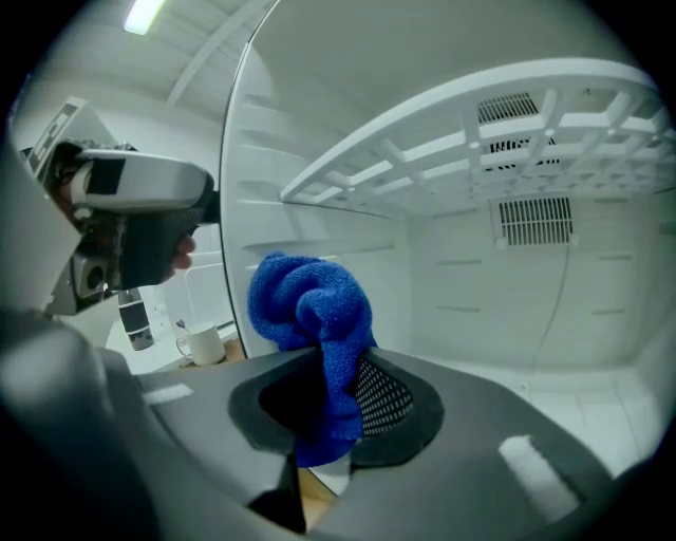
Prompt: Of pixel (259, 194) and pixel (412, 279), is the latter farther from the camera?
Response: Yes.

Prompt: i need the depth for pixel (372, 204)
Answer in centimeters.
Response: 14.1

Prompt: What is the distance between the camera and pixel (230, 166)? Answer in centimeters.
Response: 7.7

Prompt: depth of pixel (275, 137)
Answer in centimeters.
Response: 9.4

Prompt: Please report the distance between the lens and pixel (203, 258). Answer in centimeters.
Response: 41.8

